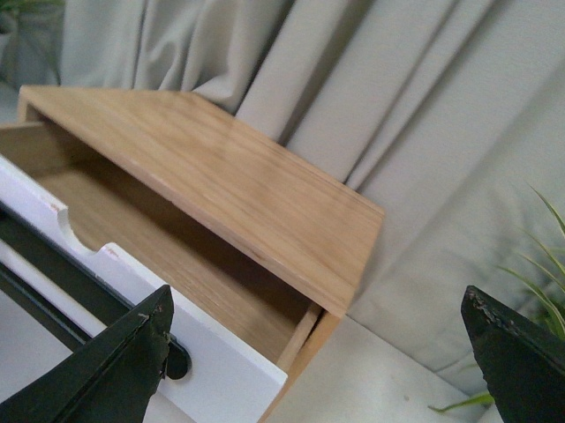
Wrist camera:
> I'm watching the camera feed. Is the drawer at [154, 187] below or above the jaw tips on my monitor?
Above.
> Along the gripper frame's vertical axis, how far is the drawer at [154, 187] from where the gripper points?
Down 5.8 cm.
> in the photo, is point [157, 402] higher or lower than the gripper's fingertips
Lower.
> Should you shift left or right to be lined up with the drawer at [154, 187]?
Left.
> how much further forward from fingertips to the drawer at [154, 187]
19.3 cm.
